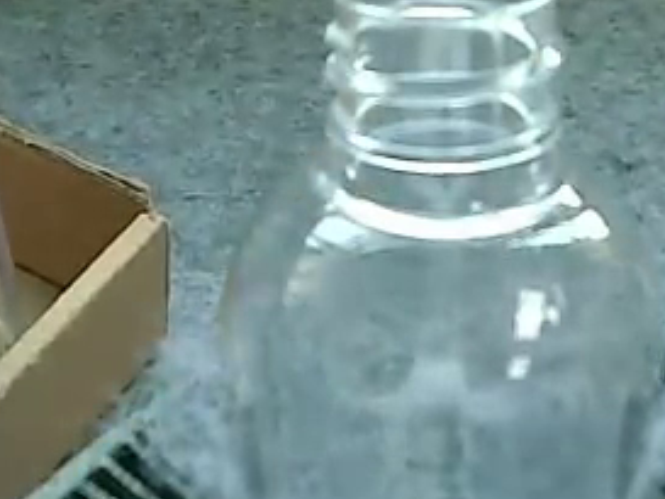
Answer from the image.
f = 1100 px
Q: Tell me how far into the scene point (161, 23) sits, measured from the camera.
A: 33.7 centimetres
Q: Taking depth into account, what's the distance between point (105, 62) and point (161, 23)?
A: 2.5 centimetres
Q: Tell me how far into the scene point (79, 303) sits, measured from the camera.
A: 20.4 centimetres
